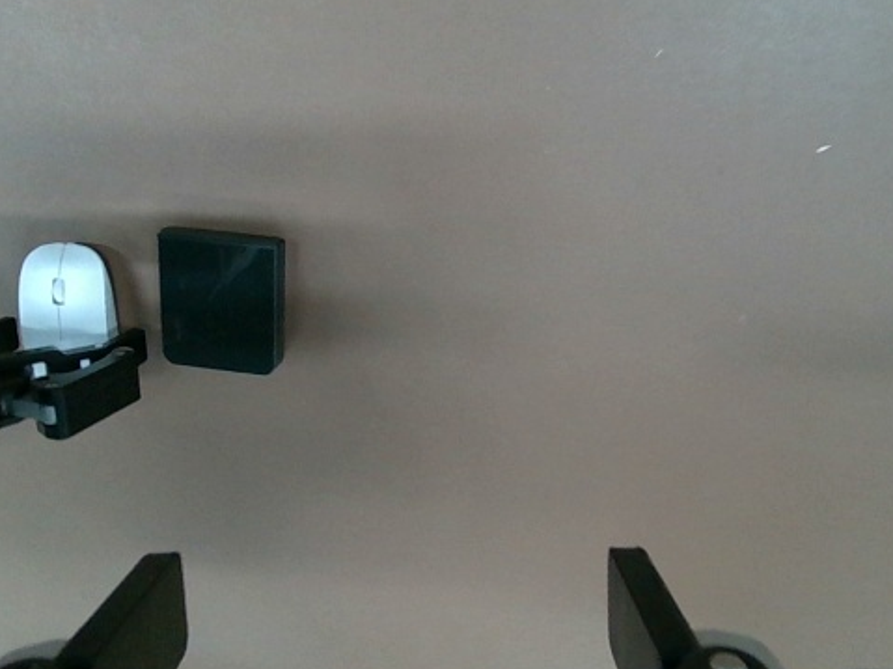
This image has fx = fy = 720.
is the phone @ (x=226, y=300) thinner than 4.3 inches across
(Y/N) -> Y
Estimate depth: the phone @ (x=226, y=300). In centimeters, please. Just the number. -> 41.7
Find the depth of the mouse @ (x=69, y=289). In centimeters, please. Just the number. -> 41.7
